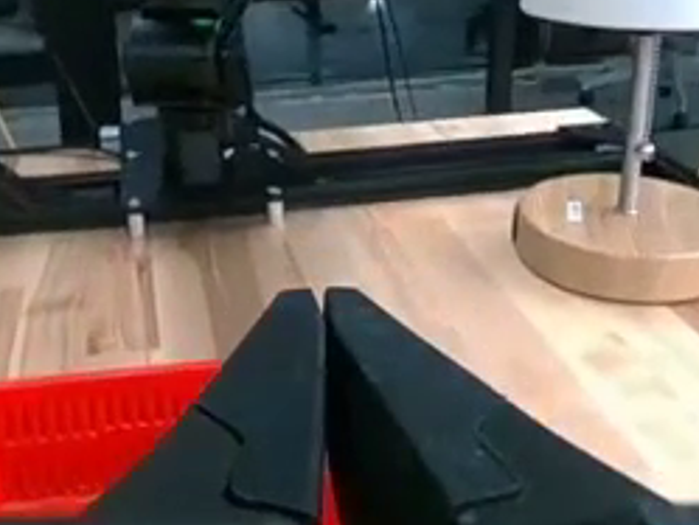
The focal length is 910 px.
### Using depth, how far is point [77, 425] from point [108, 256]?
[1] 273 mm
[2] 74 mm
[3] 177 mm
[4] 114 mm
1

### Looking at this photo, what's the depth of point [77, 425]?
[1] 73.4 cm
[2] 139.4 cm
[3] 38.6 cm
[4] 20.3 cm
3

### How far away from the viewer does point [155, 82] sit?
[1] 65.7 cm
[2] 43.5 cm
1

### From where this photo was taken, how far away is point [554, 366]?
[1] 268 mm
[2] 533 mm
2

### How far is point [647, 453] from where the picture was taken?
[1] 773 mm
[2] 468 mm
2

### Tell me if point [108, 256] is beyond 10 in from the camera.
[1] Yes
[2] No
1

